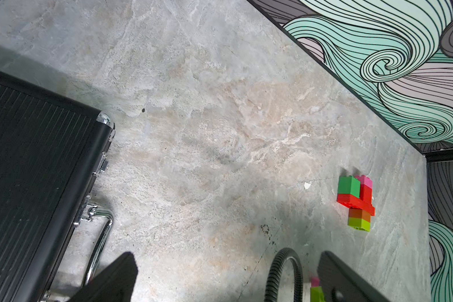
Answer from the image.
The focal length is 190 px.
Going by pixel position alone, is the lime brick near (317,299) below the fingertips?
yes
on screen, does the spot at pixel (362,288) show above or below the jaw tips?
below
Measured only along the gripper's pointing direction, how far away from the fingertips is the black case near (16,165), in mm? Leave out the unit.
91
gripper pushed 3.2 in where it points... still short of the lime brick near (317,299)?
yes
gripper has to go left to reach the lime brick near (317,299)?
no
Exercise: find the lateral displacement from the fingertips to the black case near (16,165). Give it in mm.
left by 196
